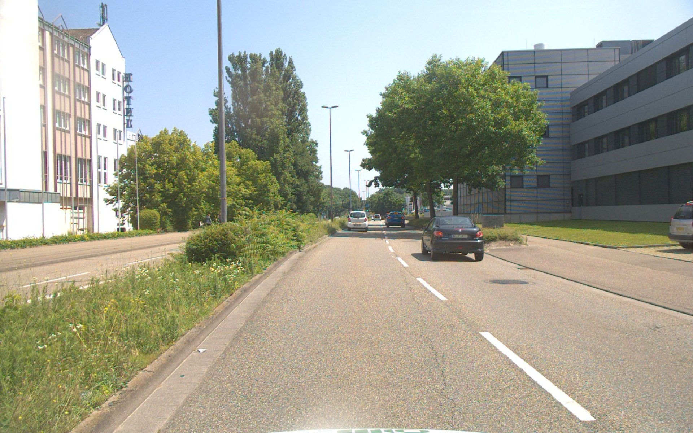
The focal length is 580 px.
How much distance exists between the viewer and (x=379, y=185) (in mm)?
77484

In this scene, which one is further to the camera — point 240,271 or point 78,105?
point 78,105

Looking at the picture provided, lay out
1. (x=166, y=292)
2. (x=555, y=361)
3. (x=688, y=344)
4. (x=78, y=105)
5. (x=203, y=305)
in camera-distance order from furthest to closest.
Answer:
(x=78, y=105) → (x=203, y=305) → (x=166, y=292) → (x=688, y=344) → (x=555, y=361)

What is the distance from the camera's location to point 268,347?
6728 mm

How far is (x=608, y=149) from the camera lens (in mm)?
45632

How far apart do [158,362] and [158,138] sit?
163 feet

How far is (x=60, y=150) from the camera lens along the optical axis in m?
48.8

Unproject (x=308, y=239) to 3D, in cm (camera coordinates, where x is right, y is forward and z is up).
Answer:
(-192, 2582, -113)

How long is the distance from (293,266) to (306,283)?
4066 millimetres

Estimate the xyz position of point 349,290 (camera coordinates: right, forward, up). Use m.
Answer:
(-0.05, 11.52, -1.46)

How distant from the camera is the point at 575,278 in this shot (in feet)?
44.8

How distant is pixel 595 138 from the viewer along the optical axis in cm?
4744

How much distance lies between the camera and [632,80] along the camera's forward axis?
40.7 m

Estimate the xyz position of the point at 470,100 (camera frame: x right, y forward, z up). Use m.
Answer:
(7.01, 34.60, 6.39)

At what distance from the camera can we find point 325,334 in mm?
7381

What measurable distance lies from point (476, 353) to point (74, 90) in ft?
174

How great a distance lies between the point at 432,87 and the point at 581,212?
23605mm

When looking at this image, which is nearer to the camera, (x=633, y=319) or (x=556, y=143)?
(x=633, y=319)

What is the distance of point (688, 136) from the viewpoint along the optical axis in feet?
110

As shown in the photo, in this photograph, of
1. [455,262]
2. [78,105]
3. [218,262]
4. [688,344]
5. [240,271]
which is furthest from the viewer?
[78,105]

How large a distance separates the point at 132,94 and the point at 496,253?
5106 cm

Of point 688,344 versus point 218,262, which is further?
point 218,262

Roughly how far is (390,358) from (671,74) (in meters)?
37.0
